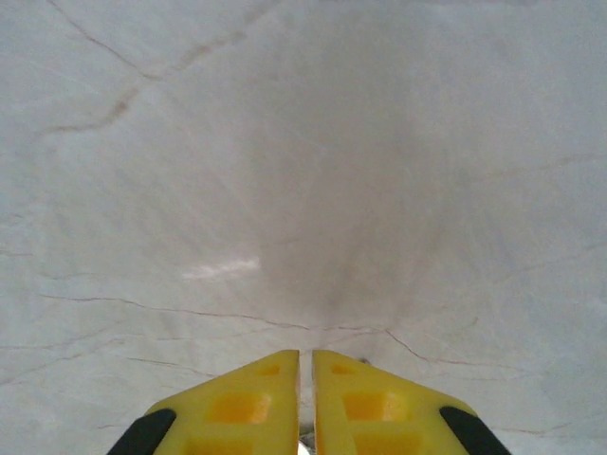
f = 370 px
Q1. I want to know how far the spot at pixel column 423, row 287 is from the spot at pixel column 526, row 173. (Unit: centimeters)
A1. Close to 3.6 centimeters.

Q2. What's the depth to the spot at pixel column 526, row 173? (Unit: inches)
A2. Approximately 3.2 inches.

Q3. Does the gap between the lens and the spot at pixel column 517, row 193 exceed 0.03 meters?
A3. Yes.

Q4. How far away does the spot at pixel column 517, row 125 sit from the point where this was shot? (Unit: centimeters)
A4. 7.8 centimeters, roughly.

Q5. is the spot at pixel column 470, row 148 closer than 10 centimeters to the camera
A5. Yes.

